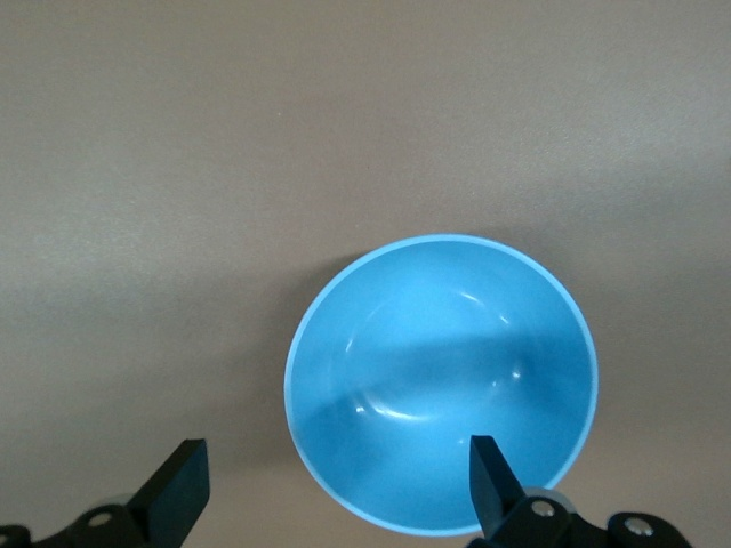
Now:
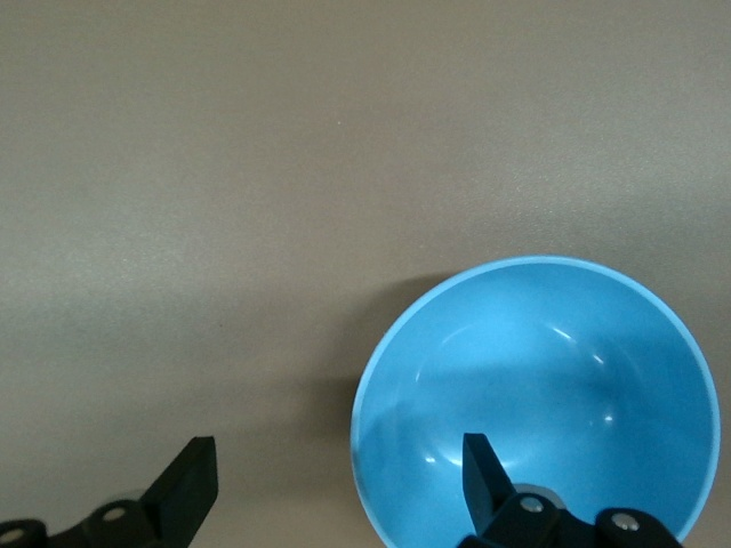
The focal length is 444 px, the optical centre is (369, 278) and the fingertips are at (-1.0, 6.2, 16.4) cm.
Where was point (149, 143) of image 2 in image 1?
[104, 134]
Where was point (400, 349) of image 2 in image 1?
[329, 319]
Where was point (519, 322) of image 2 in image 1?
[443, 292]
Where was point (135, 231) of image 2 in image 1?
[95, 215]
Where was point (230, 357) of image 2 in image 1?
[187, 328]
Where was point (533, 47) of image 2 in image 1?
[456, 41]
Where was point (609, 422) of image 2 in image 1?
[515, 378]
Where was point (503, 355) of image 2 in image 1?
[429, 322]
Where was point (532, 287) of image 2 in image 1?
[455, 260]
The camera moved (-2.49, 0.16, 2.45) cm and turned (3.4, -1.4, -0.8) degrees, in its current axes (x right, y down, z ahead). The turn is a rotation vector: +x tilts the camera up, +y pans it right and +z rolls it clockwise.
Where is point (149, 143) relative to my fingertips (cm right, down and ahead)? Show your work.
Same point in image 1: (104, 134)
Lens distortion: small
With the camera's turn undone = (104, 134) rotated by (-3.4, 1.4, 0.8) degrees = (125, 161)
Parallax in x = 125 - 149 = -24 px
Pixels from centre = 125 - 369 = -244 px
Depth = (focal length × move right - pixels from centre × move ahead) / parallax = (444 × (-2.49) - (-244) × 2.45) / (-24) = (-1105.56 - (-597.8)) / (-24) = -507.76 / (-24) = 21.2 cm
Right of the camera ≈ -10.6 cm
Down from the camera ≈ -6.6 cm
Offset = (right, down, depth) - fingertips = (-10.6, -6.6, 21.2) - (-1.0, 6.2, 16.4) = (-9.6, -12.8, 4.8) cm
Between the fingers? no
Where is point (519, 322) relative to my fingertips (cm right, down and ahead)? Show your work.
Same point in image 1: (443, 292)
Lens distortion: small
With the camera's turn undone = (443, 292) rotated by (-3.4, 1.4, 0.8) degrees = (454, 320)
Parallax in x = 454 - 519 = -65 px
Pixels from centre = 454 - 369 = 85 px
Depth = (focal length × move right - pixels from centre × move ahead) / parallax = (444 × (-2.49) - 85 × 2.45) / (-65) = (-1105.56 - 208.25) / (-65) = -1313.81 / (-65) = 20.2 cm
Right of the camera = (x - centre x) × depth / focal length = (519 - 369) × 20.2 / 444 = 6.8 cm
Down from the camera = (y - centre y) × depth / focal length = (322 - 278) × 20.2 / 444 = 2.0 cm
Offset = (right, down, depth) - fingertips = (6.8, 2.0, 20.2) - (-1.0, 6.2, 16.4) = (7.8, -4.2, 3.8) cm
Between the fingers? no
